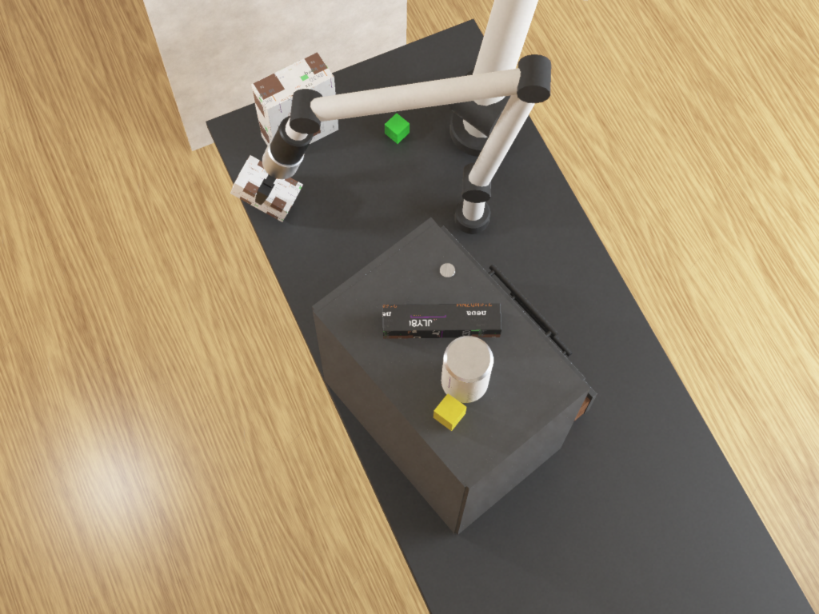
Along the viewing direction, how far away is the block at (449, 412), in metres? Leave out the unit.
1.82
So is the spot at (341, 595) further from the camera than 2 m, would you say? True or false?
True.
What's the z-distance of the spot at (145, 193) from the camera, in metres? Leave out the unit.
3.17
Need the closer of the spot at (5, 217) and the cube at (397, 128) to the camera.
cube at (397, 128)
Work out how far the spot at (5, 217) is from the coin at (447, 270). Report lengths in metres. Leave out the unit.
1.66
what is distance between the box at (277, 195) and the cube at (397, 128)
Report lengths in metres. Leave out the unit.
0.30
